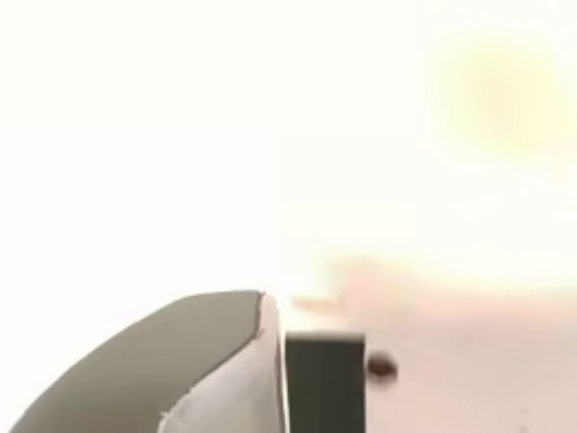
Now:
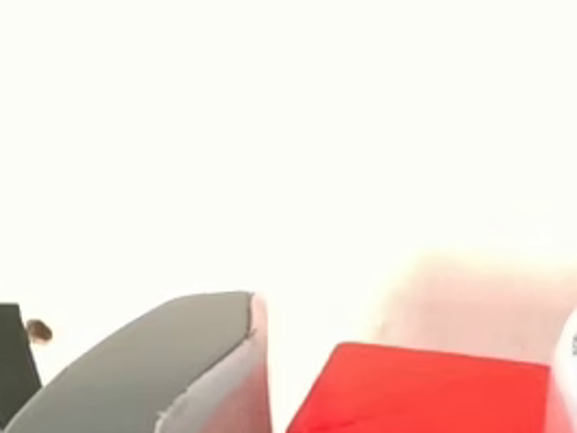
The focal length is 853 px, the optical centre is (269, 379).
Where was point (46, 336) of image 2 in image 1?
[384, 376]
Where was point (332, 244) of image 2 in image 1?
out of view
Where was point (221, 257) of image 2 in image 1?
out of view
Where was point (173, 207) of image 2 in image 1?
out of view
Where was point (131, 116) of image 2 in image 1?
[575, 135]
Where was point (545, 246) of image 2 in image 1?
out of view
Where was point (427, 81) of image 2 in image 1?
out of view
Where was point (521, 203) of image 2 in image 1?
out of view
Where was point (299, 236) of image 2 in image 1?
out of view
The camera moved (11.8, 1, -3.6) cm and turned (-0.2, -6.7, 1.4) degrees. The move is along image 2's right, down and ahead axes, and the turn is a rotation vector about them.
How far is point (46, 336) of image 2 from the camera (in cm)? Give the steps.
In image 1: (384, 376)
Lens distortion: small
Corrected for the turn = (384, 376) rotated by (0.2, 6.7, -1.4) degrees = (488, 369)
Parallax in x = 488 - 46 = 442 px
Pixels from centre = 488 - 269 = 219 px
Depth = (focal length · move right - pixels from centre · move ahead) / parallax = (853 · 11.8 - 219 · (-3.6)) / 442 = (10065.4 - (-788.4)) / 442 = 10853.8 / 442 = 24.6 cm
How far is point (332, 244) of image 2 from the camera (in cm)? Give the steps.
In image 1: out of view, so can't triangulate
Depth by eye ≈ 21.3 cm
